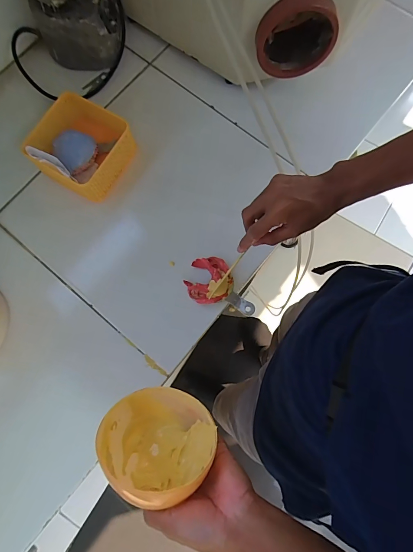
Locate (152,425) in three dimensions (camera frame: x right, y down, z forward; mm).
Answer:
(-67, 184, 388)

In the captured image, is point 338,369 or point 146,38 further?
point 146,38

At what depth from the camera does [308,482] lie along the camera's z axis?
37.0cm

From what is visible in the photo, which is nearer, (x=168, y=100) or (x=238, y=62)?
(x=238, y=62)

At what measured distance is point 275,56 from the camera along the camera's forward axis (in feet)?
1.72

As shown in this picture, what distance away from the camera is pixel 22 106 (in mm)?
567

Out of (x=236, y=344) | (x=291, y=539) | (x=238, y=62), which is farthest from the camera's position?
(x=236, y=344)

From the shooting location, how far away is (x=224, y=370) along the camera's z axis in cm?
126.0

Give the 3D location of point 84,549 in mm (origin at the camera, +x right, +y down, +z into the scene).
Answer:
(-451, 1013, 1165)

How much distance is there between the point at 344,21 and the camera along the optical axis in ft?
1.51

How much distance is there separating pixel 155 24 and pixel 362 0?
1.137 feet

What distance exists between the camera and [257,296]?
1.26 meters

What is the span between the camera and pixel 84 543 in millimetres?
1175

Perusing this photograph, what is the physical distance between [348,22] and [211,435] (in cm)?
59.8

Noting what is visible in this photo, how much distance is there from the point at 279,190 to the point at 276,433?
0.32 m

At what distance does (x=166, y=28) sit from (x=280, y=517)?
0.73m

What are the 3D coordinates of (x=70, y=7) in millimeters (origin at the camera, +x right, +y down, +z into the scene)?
(-217, -427, 501)

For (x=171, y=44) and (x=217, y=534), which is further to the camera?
(x=171, y=44)

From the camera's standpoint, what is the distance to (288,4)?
0.42 m

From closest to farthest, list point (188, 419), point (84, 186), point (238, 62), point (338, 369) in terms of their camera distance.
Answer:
point (338, 369), point (188, 419), point (238, 62), point (84, 186)

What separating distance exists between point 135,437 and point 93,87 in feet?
1.96

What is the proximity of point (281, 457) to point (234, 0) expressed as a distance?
635mm

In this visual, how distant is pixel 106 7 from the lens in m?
0.54
